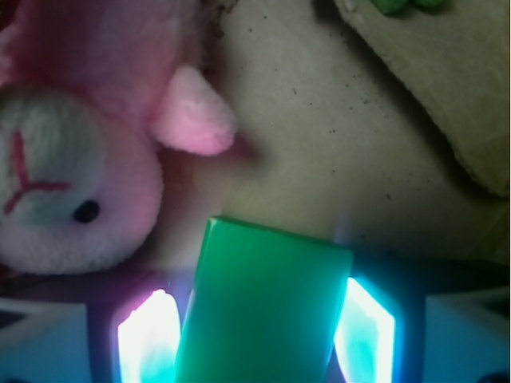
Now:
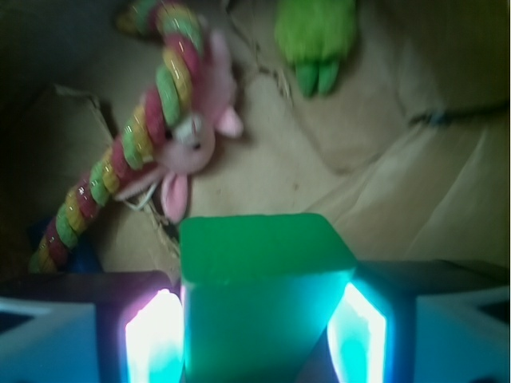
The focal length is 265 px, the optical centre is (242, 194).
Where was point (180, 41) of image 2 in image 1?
out of view
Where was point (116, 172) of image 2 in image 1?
out of view
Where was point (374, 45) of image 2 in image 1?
out of view
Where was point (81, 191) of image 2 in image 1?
out of view
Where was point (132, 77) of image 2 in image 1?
out of view
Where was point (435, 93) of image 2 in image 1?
out of view
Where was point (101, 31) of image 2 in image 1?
out of view
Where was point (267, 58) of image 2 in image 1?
out of view
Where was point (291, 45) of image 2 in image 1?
out of view
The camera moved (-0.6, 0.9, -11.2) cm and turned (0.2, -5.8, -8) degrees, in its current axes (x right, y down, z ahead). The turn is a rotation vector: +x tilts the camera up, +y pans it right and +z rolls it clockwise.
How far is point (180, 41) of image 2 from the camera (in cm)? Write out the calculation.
Match in image 1: out of view, so can't triangulate
Depth by eye: about 12.3 cm
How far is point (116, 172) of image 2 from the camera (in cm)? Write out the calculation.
Match in image 1: out of view, so can't triangulate
Depth by eye: about 13.7 cm
